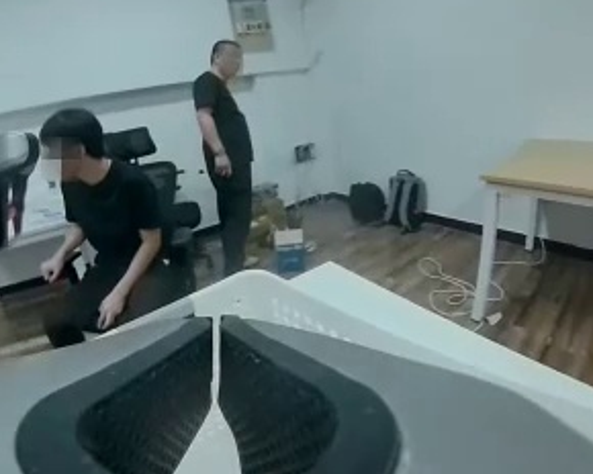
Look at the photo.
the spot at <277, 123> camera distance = 2.95 m
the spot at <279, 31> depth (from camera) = 2.64 m
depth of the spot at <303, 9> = 2.72 m
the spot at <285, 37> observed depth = 2.70 m
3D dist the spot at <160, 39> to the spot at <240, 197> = 1.54 m
